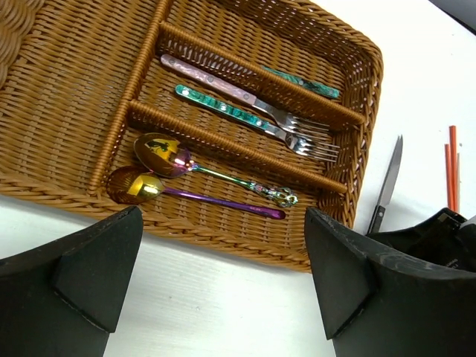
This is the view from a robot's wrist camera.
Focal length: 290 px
> If the camera pans steadily, which direction, right or left, makes the tray located at x=88, y=85 drop out of view soonest?
Options: right | left
right
> If the dark-handled knife located at x=394, y=166 were slid straight up to the top edge of the photo, would it still be in the left half?
Options: no | yes
no
